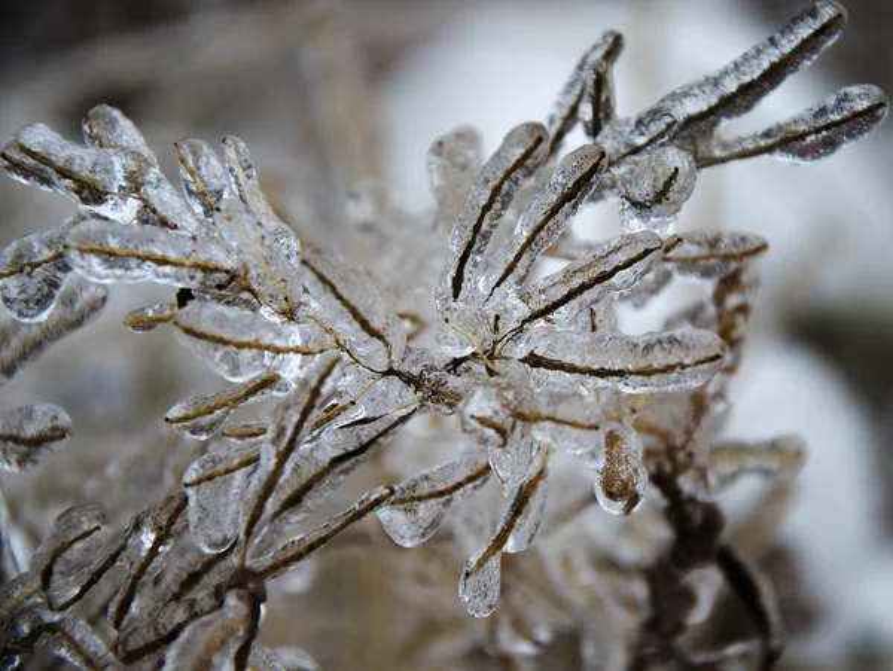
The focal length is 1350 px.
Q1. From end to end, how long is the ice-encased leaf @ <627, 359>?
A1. 1.9 centimetres

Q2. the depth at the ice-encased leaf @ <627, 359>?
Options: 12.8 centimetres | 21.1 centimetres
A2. 12.8 centimetres

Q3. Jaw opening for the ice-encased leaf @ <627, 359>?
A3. 0.5 centimetres

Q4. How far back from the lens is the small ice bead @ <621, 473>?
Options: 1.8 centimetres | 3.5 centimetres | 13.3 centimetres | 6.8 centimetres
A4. 13.3 centimetres

